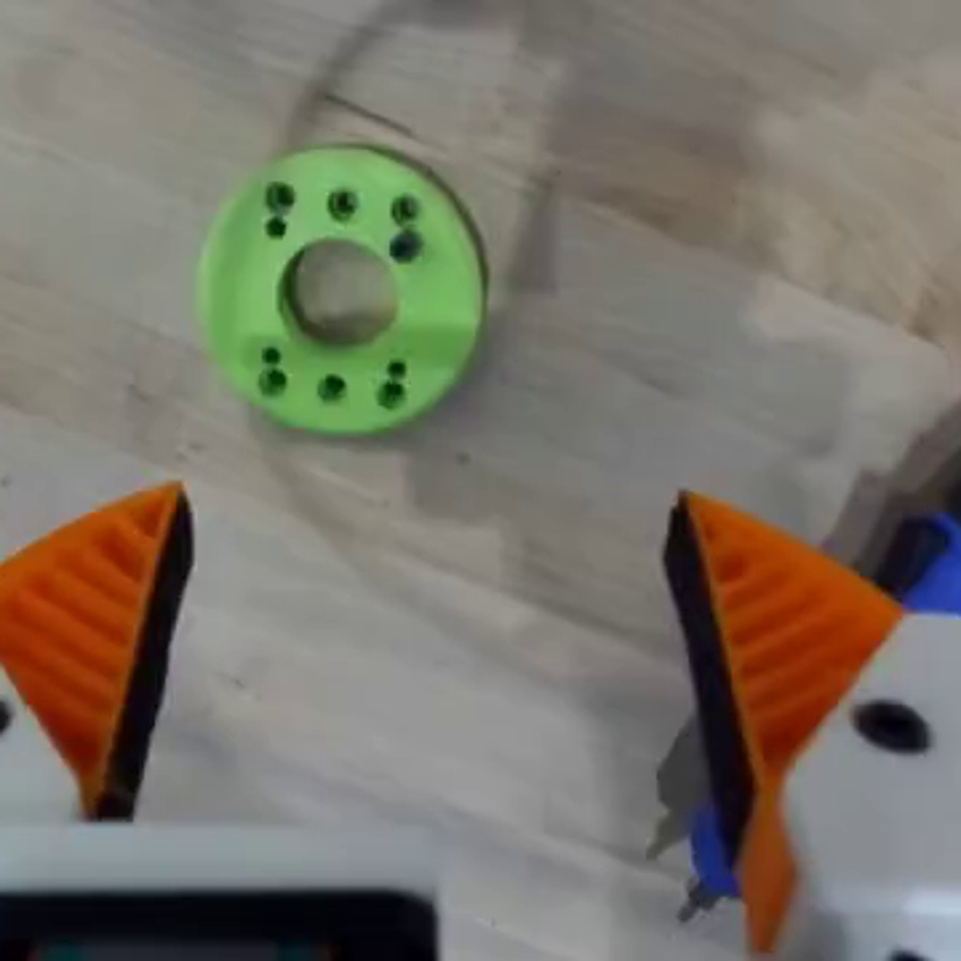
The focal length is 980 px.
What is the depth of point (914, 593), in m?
0.31
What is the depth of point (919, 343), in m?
0.31
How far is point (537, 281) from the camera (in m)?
0.32
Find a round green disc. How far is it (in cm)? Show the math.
Position in the image: (340, 190)
Edges: (198, 290), (484, 290)
Apparent size = 484 - 198 = 286 px
Actual size ≈ 8.9 cm
Distance = focal length × actual size / apparent size = 980 × 8.9 / 286 = 30.5 cm
